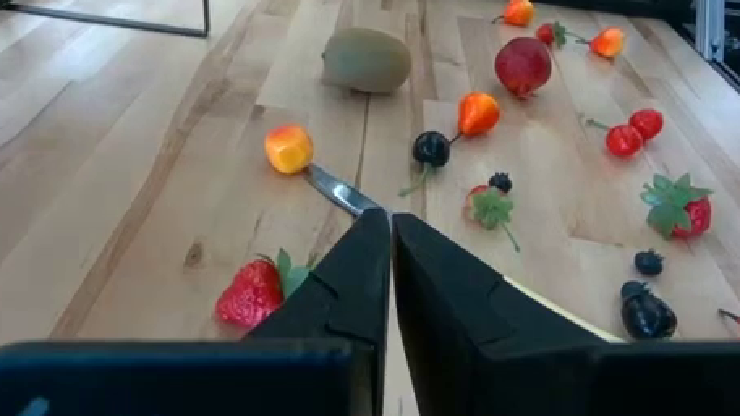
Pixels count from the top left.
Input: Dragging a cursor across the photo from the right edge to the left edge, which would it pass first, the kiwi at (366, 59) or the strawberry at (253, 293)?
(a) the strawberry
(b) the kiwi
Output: b
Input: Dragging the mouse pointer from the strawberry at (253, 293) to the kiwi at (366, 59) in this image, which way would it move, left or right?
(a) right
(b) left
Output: a
